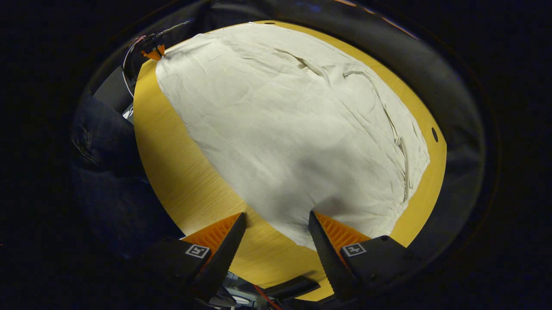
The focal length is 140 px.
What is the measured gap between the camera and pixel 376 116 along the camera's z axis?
7.42 inches

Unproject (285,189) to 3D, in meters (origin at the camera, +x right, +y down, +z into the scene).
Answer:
(0.011, 0.039, 0.150)

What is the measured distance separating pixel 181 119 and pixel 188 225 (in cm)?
17.4

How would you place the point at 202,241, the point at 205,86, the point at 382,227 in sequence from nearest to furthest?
1. the point at 202,241
2. the point at 382,227
3. the point at 205,86

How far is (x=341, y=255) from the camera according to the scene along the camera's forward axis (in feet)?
0.202

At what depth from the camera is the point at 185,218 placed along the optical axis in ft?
0.466

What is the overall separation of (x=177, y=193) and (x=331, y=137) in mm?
221

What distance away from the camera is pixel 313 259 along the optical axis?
13.9 centimetres

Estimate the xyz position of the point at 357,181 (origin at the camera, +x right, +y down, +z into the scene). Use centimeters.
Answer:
(10.6, 3.3, 15.5)

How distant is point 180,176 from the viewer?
0.152 m

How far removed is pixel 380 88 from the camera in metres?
0.215

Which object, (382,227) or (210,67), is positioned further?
(210,67)

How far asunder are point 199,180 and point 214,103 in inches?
4.81

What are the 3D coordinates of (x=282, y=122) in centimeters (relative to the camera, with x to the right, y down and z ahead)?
(0.8, -5.3, 16.9)

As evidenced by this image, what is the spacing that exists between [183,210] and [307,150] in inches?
7.28

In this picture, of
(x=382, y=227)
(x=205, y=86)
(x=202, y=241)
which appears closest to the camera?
(x=202, y=241)

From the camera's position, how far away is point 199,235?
88mm

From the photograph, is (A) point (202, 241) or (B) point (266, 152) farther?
(B) point (266, 152)

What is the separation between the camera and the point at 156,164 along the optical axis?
5.99 inches

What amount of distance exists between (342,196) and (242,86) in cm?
22.3

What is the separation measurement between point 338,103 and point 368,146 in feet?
0.290

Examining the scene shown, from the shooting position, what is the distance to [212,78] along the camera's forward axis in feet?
0.598

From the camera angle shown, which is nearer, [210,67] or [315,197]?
[315,197]
